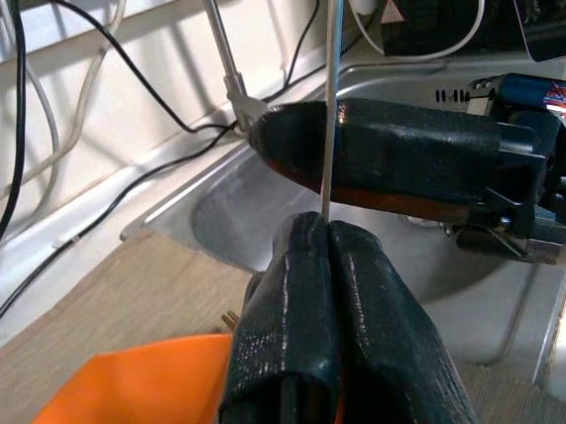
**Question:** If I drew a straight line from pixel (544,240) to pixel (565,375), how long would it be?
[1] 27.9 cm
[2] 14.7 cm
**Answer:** 2

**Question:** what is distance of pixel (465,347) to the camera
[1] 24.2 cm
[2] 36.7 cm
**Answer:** 1

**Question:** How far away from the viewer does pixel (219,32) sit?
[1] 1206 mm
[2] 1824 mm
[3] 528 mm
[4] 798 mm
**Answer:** 3

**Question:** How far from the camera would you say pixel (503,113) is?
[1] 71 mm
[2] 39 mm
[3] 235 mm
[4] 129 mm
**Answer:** 4

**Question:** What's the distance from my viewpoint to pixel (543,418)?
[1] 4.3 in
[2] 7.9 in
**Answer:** 2

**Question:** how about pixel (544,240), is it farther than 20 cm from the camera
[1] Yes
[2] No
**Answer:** 2

